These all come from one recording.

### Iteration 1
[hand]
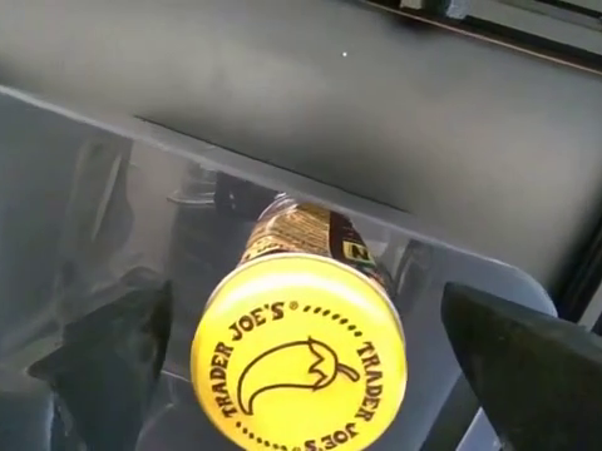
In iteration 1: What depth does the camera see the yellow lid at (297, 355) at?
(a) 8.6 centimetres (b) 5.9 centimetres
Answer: a

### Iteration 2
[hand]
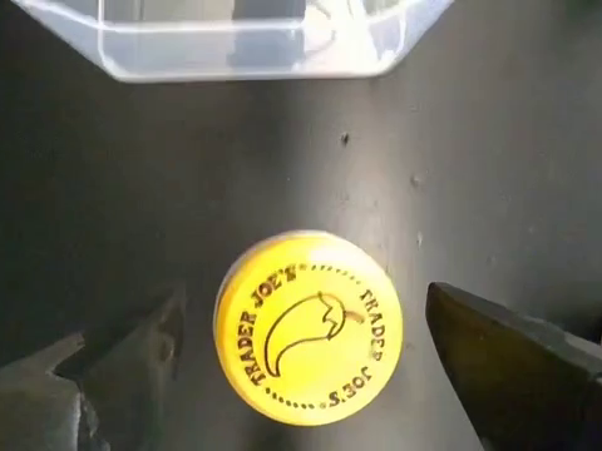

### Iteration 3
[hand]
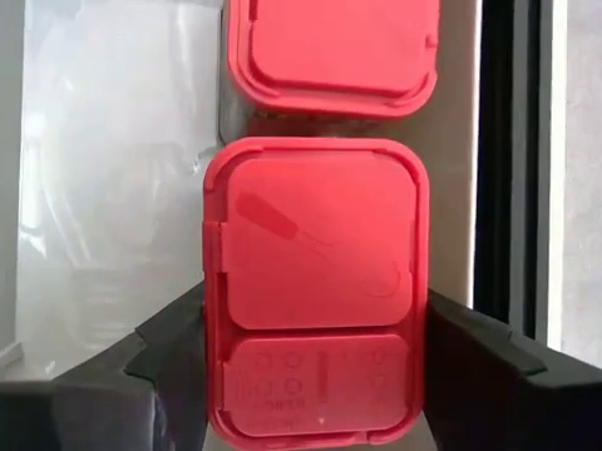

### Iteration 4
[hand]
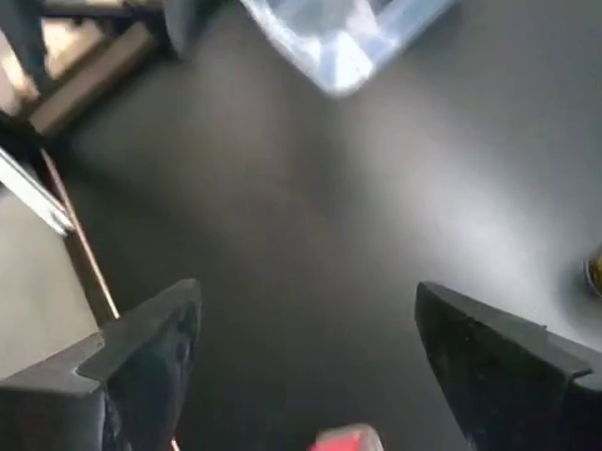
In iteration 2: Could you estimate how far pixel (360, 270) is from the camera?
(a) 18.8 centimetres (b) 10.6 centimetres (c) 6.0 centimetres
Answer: b

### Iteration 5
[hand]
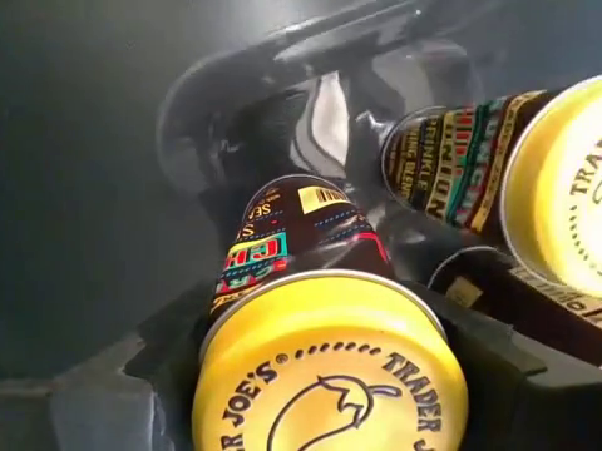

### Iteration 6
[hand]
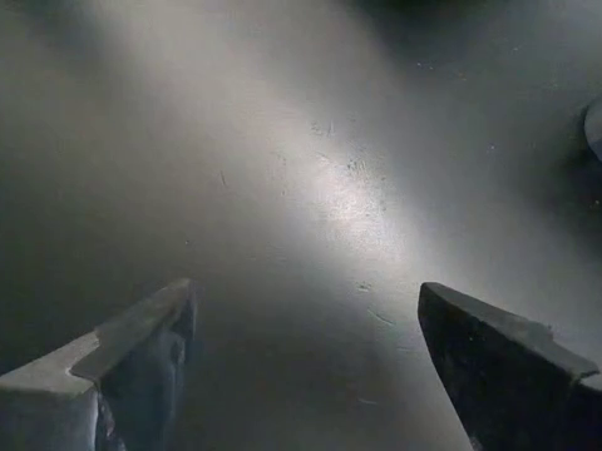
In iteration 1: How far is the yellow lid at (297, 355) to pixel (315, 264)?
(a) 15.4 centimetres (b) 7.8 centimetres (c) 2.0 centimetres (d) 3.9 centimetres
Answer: c
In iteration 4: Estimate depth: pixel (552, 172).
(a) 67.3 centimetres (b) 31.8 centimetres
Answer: b
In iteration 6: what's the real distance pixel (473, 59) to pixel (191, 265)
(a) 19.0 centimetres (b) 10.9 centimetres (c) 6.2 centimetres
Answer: a
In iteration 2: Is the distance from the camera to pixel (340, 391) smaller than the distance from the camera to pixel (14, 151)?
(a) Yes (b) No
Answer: a
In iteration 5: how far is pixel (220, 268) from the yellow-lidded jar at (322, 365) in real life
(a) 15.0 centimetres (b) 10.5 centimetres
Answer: a
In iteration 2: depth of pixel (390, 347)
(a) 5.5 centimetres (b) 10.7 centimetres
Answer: b
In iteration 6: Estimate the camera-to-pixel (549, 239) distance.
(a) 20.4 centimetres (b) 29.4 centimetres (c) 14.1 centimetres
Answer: a
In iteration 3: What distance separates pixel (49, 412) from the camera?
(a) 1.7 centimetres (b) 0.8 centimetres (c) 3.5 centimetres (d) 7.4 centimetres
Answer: c
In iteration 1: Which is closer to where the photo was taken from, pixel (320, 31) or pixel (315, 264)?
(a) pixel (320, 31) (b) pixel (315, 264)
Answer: b
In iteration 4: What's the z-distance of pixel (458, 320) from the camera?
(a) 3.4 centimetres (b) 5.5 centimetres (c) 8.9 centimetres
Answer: c
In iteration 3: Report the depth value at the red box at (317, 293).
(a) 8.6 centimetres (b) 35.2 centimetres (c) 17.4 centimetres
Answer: a
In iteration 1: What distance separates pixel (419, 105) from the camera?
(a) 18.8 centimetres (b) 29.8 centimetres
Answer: a
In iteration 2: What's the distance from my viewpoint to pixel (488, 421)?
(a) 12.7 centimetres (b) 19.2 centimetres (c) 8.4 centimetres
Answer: c
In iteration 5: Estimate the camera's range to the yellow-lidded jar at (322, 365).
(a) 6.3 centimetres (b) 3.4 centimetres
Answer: a
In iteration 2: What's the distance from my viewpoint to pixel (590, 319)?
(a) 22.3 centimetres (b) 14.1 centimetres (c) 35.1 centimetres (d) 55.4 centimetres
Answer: a
